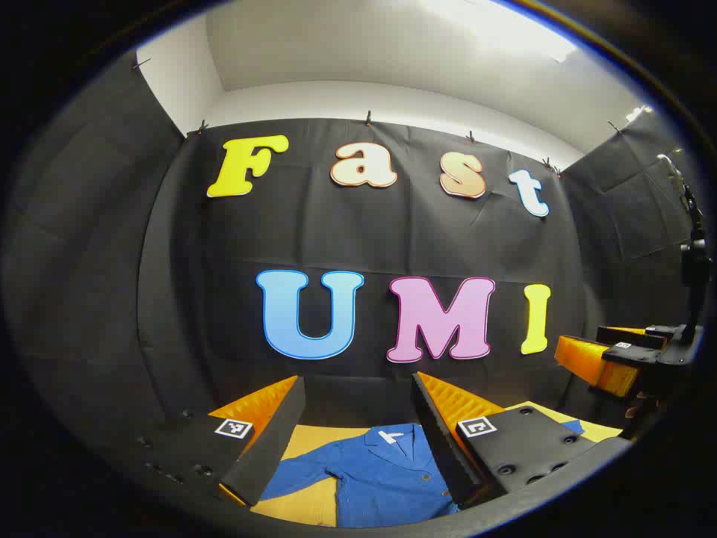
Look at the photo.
| real distance pixel (x=166, y=185) to pixel (x=272, y=223) (cm) | 57 |
| pixel (x=344, y=129) camera range (cm) | 79 |
| camera range to pixel (x=439, y=121) (cm) | 87 |
| range to pixel (x=162, y=211) (cm) | 69 |
| pixel (x=416, y=162) depth value (cm) | 79 |
